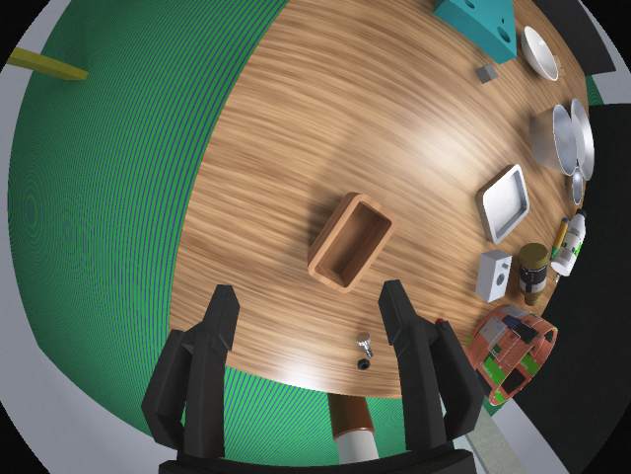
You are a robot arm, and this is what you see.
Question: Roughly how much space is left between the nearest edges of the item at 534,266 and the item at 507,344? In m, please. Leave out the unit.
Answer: 0.01

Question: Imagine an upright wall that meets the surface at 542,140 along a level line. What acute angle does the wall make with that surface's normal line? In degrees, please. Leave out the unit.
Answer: 77

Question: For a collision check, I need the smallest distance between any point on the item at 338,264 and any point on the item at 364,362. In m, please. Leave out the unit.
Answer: 0.14

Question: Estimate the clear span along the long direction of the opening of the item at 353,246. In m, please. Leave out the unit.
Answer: 0.08

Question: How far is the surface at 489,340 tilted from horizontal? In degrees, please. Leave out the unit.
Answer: 82

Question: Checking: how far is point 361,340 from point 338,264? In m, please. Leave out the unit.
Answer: 0.11

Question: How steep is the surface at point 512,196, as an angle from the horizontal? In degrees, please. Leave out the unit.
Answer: 0

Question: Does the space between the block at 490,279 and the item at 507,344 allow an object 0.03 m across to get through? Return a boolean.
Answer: true

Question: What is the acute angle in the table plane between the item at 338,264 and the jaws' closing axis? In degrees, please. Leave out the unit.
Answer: 56

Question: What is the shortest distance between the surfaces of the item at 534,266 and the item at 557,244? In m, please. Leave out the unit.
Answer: 0.07

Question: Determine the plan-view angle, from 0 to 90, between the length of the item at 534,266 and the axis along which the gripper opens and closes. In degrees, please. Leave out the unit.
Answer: 63

